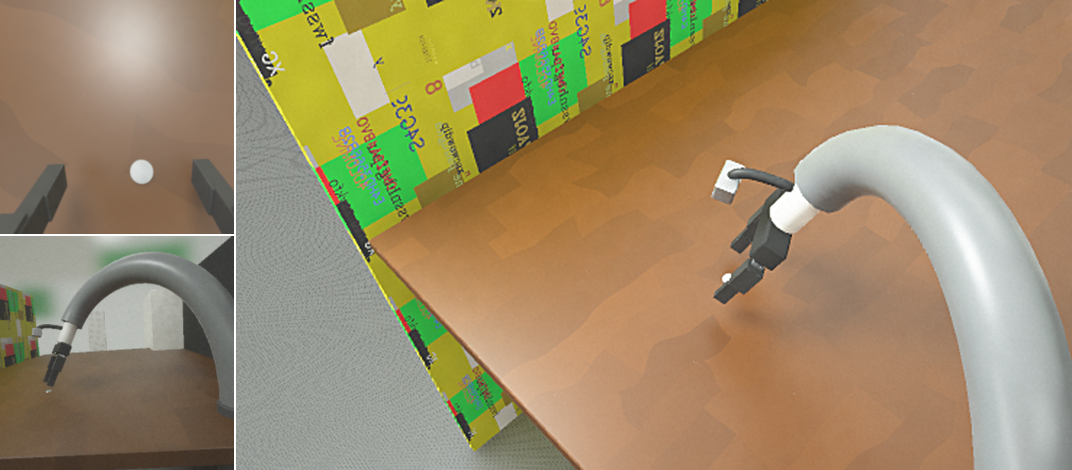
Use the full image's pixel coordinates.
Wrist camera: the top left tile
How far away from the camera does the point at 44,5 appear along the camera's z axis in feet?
0.71

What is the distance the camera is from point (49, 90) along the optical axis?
0.645ft

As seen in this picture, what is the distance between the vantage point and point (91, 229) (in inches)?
6.57

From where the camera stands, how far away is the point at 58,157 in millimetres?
183

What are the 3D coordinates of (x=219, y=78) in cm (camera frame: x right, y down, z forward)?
(9.5, -3.6, 17.0)

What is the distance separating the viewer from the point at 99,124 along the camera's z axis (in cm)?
18.2

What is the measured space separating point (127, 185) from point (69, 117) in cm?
8.4

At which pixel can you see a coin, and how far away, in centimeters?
(142, 171), 16.6 centimeters

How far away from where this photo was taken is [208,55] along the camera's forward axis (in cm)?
17.5

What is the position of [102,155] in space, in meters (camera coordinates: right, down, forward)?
(-0.013, 0.035, 0.176)

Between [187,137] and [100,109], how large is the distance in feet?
0.28

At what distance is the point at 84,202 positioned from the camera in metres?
0.17

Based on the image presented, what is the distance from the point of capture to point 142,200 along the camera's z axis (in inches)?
6.45
